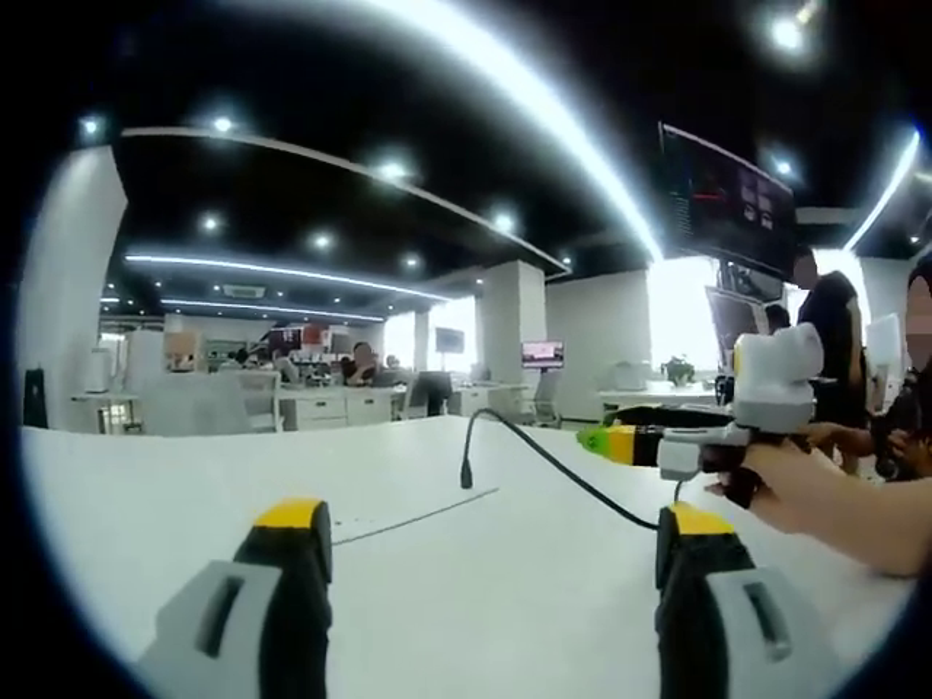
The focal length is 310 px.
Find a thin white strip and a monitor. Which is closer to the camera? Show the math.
Thin white strip: pixel (425, 195), depth ≈ 269.7 cm
Monitor: pixel (545, 353), depth ≈ 416.5 cm
Depths: 269.7 < 416.5
Answer: thin white strip
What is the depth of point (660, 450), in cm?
18.3
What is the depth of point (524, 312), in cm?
448.2
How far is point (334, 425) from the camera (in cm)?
203.9
